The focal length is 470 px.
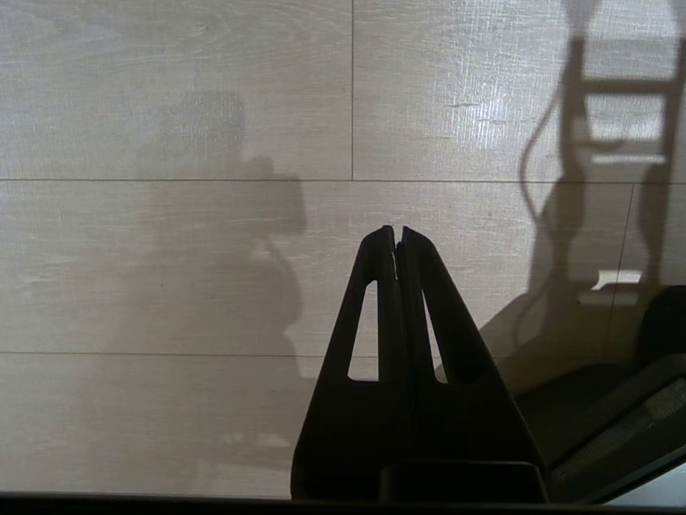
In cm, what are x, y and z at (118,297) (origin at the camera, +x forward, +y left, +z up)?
(51.5, 24.7, -4.4)

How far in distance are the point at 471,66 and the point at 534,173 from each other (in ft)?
0.398

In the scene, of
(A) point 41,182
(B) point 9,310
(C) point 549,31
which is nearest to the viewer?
(C) point 549,31

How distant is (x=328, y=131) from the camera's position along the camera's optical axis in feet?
1.495

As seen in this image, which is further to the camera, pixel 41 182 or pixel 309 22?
pixel 41 182

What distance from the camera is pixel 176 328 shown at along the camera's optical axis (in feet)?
1.715

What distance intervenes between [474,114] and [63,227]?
438 millimetres

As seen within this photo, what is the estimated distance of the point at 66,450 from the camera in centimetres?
57.7

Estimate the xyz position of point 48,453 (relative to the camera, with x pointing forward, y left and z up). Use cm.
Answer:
(57.9, 36.7, -24.4)

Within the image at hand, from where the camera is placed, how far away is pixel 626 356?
0.509 metres

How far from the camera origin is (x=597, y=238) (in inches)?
18.68

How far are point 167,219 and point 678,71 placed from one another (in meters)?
0.518

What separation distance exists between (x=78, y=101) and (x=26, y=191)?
0.369ft

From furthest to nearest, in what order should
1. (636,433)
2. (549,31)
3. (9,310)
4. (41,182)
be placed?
(9,310) → (41,182) → (549,31) → (636,433)

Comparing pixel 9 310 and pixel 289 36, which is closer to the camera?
pixel 289 36

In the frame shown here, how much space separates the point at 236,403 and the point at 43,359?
0.228 metres

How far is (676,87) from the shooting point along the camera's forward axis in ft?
1.407

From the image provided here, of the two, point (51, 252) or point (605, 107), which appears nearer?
point (605, 107)

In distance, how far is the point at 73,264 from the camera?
50.7 centimetres

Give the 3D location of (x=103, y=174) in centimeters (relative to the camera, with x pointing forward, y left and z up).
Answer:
(47.7, 24.4, 8.5)

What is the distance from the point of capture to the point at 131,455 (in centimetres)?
57.4

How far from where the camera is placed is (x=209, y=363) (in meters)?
0.533

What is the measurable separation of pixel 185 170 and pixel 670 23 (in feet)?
1.564
